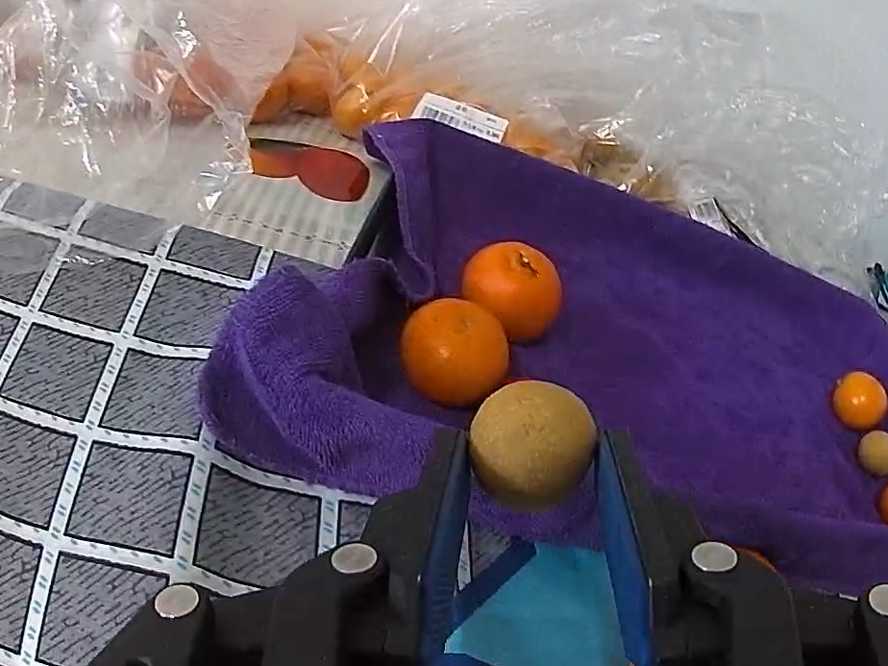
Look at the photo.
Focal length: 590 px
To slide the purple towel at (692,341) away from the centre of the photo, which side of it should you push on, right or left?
left
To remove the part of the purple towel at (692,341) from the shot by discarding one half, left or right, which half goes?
right
